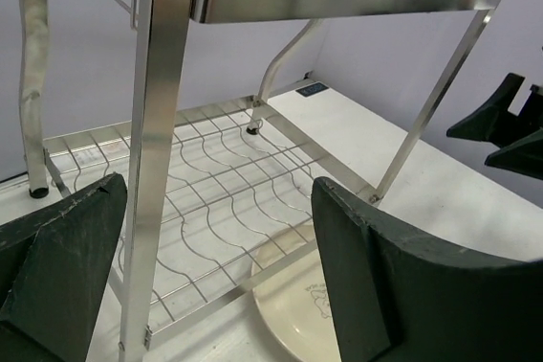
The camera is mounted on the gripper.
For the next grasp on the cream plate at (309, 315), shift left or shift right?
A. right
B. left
A
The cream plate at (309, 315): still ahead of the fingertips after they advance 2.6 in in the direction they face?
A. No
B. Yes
A
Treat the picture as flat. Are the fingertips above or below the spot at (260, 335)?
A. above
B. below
A
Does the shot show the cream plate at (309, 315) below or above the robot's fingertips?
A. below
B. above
A
